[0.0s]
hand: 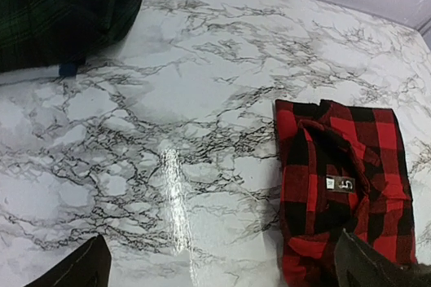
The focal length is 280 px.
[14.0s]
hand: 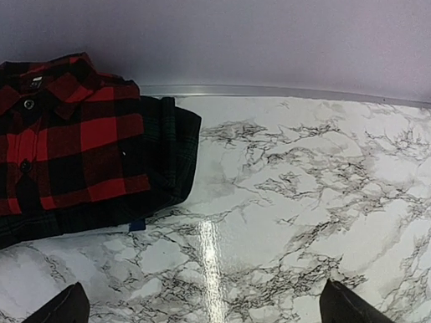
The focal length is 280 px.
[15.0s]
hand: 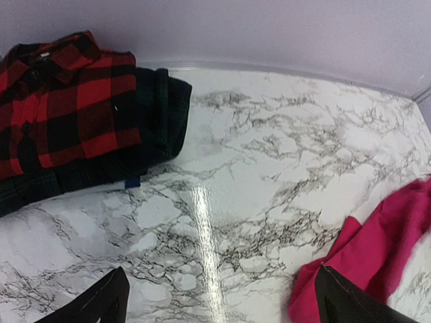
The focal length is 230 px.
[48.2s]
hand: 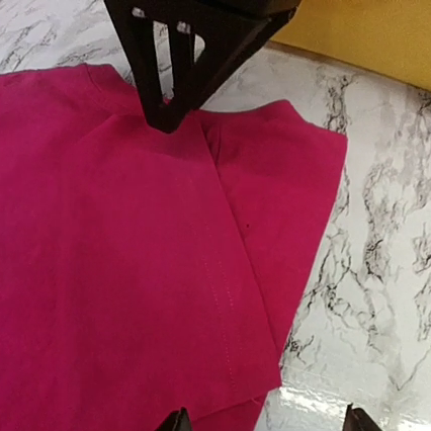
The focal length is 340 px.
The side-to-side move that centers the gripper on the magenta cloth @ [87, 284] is 96 mm left.
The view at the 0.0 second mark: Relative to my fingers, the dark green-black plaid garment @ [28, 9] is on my left.
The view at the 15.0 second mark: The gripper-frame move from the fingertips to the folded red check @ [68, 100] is 161 mm left, 67 mm up and 144 mm forward.
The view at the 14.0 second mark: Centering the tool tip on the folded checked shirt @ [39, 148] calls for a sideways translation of 168 mm left.
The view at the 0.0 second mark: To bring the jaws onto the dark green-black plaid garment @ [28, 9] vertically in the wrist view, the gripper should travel 91 mm up.
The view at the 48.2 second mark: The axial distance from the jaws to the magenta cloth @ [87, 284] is 80 mm.
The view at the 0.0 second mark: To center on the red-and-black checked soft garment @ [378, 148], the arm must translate right.
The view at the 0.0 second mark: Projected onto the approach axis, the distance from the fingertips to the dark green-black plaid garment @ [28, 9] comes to 193 mm.
